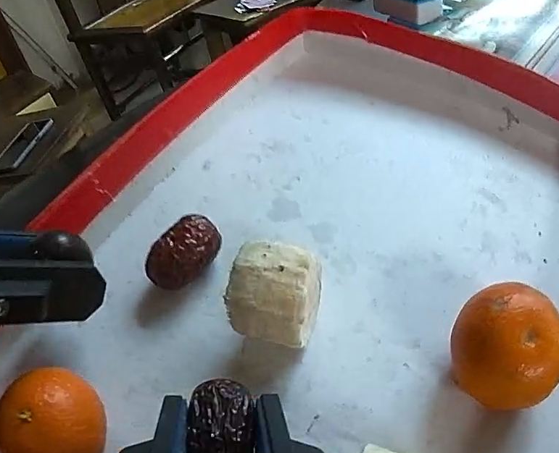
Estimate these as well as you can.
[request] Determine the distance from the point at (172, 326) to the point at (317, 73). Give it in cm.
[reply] 16.6
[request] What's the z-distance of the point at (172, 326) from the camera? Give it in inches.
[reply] 5.9
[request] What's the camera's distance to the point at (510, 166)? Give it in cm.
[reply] 18.7
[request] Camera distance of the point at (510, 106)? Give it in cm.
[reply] 20.8
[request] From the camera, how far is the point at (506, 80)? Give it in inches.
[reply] 7.9
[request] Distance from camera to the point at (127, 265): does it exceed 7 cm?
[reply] Yes
